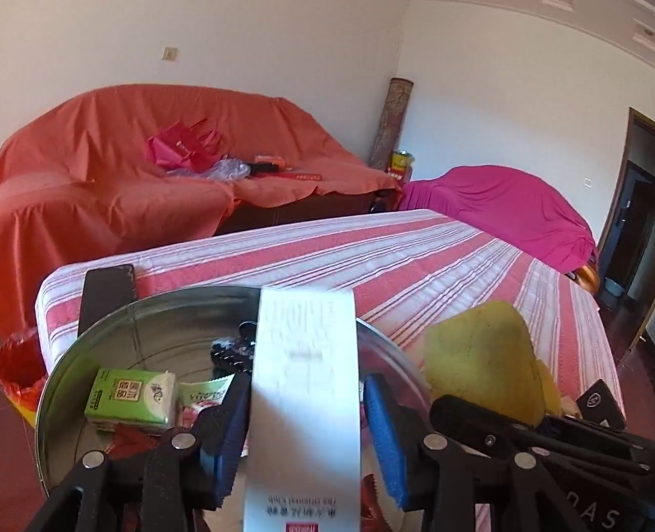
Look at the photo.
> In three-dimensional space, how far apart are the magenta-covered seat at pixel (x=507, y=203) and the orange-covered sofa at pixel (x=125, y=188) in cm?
238.3
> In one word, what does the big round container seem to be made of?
metal
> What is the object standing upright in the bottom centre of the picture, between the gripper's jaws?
a tall white box
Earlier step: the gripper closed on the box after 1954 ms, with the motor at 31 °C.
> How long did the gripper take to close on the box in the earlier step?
1954 ms
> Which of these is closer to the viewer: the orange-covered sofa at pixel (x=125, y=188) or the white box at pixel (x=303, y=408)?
white box
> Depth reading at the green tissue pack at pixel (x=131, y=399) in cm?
17.3
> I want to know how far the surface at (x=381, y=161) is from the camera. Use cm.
337.6
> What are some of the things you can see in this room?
covered sofa, striped tablecloth, white box, gripper
